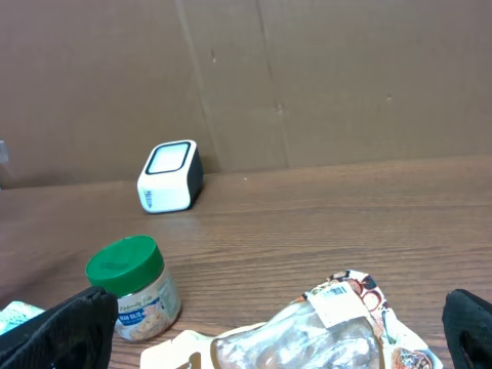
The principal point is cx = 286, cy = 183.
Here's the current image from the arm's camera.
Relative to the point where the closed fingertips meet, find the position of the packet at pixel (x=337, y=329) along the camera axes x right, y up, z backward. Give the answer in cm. (4.1, -8.1, -16.6)
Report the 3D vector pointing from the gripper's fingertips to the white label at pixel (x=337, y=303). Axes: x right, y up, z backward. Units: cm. (4.4, -6.9, -18.9)
